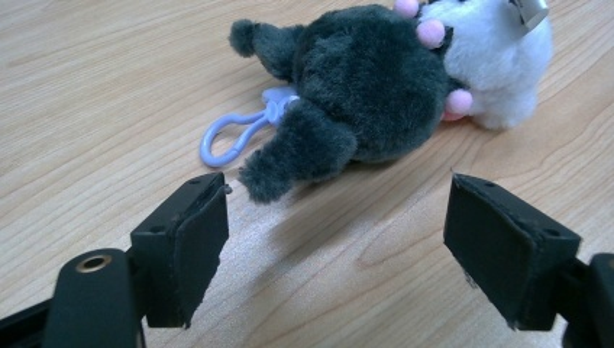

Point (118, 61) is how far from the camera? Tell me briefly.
Around 192 mm.

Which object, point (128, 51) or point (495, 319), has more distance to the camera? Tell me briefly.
Point (128, 51) is further.

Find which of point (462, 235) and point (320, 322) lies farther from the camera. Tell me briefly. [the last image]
Point (320, 322) is further away.

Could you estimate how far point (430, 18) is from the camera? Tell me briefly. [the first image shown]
The camera is 117 mm from point (430, 18).

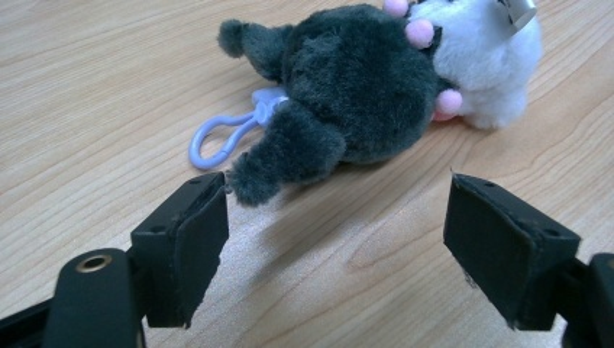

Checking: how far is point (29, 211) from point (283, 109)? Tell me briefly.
Best guess: 123 mm.

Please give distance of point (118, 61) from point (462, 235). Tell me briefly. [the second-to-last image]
Straight line: 210 mm.

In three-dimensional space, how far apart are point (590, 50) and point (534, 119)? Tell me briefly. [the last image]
They're about 66 mm apart.

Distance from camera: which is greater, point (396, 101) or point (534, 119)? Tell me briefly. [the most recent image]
I think point (534, 119).

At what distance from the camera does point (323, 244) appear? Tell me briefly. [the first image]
Around 122 mm.

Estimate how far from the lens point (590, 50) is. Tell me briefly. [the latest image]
Depth: 171 mm.

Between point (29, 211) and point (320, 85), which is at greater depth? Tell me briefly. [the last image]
That's point (29, 211).

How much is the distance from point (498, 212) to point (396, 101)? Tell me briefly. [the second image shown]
Just about 52 mm.

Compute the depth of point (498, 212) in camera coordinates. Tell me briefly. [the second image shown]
I'd say 70 mm.

